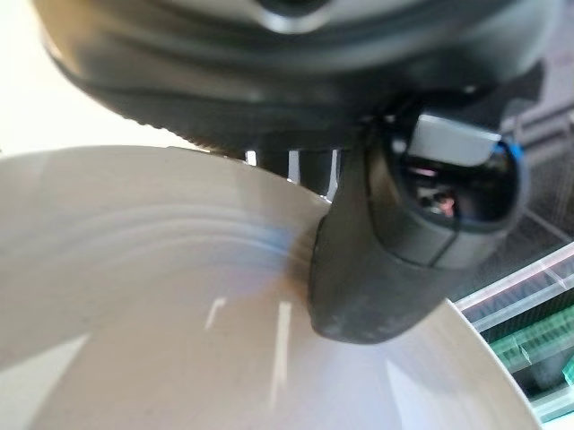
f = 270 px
Depth reading at the spot at [50, 236]? Round it.
Answer:
The depth of the spot at [50, 236] is 0.07 metres.
How far off is the spot at [78, 339] from whoever took this picture? Round it.
Answer:
Along the camera's viewing axis, the spot at [78, 339] is 0.07 metres out.
For this image, determine the depth of the spot at [175, 331]. Round it.
Answer:
The spot at [175, 331] has a depth from the camera of 0.08 metres.
Which is farther from the spot the photo was taken from, the spot at [143, 14] or the spot at [227, 364]?
Answer:
Of the two, the spot at [143, 14] and the spot at [227, 364], the farther is the spot at [227, 364].
Depth of the spot at [153, 244] from the viewer? Round it.
Answer:
The picture puts the spot at [153, 244] at a depth of 0.08 metres.
how far is it the spot at [50, 236] to the spot at [227, 364]
Round it.
Answer:
From the spot at [50, 236] to the spot at [227, 364] it is 0.06 metres.
Any idea how far the spot at [143, 14] is from the spot at [78, 339]? Round it.
Answer:
Measured point to point, the spot at [143, 14] and the spot at [78, 339] are 0.08 metres apart.
